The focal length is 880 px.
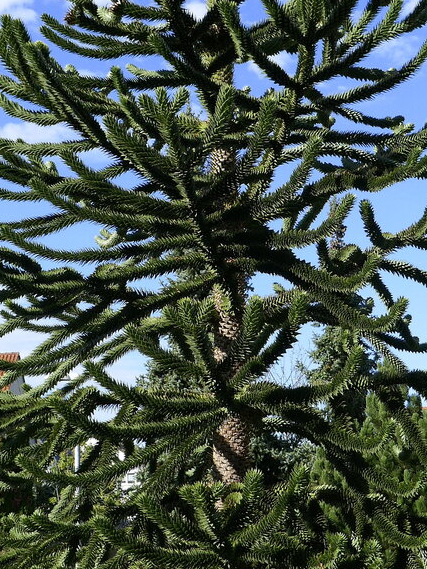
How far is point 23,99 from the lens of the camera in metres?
5.74

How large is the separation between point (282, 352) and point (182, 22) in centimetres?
240

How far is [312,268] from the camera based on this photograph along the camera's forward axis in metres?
5.42

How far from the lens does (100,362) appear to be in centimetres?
654

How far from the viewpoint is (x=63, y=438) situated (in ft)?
20.3

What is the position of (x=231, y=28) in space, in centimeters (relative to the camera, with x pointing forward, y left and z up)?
(527, -11, 153)

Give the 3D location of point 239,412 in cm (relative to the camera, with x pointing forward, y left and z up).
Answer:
(543, -16, -79)

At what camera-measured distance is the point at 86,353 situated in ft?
19.9

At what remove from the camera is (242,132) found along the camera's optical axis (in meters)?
6.05

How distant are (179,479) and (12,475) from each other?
1.20m

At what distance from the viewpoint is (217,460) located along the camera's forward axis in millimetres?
6221

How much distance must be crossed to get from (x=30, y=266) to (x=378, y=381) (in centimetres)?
236

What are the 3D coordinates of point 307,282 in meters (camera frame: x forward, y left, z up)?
(5.48, -0.59, 0.01)

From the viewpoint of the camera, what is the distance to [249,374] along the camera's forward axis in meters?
4.78

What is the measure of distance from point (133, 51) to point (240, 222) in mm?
1500

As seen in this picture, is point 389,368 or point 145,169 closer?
point 145,169

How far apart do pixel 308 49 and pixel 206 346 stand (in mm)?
1973

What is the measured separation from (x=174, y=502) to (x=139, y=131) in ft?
8.64

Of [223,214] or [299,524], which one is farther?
[299,524]

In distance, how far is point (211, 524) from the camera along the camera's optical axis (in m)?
4.58
